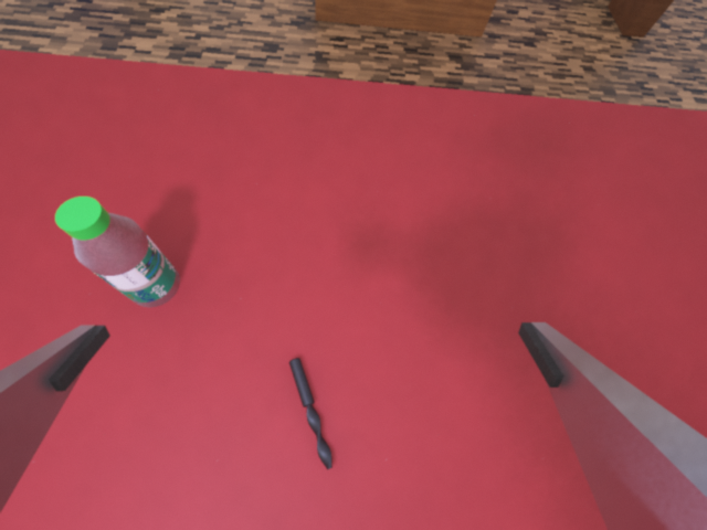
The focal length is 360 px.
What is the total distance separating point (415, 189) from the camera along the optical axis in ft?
1.55

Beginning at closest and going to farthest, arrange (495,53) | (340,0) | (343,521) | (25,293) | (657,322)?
(343,521), (25,293), (657,322), (340,0), (495,53)

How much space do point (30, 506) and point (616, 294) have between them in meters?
0.62

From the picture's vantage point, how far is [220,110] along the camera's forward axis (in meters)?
0.50

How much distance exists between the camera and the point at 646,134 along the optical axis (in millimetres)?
563

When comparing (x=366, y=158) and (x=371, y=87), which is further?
(x=371, y=87)

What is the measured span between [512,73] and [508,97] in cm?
122.3

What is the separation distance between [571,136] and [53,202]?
704 millimetres

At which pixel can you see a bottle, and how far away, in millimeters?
[118, 252], 284 millimeters

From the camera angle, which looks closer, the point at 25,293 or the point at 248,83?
the point at 25,293

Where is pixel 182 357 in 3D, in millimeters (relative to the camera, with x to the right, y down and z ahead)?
(-170, 92, 354)

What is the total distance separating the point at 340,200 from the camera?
452mm

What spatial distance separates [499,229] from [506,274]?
0.06 meters

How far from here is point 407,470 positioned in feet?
1.08

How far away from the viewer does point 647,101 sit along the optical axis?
156.5 centimetres

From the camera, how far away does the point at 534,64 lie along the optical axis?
159.8 cm

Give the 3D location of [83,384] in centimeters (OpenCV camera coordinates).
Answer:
(-25.4, 11.3, 33.5)

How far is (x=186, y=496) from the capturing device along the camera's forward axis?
0.31 m
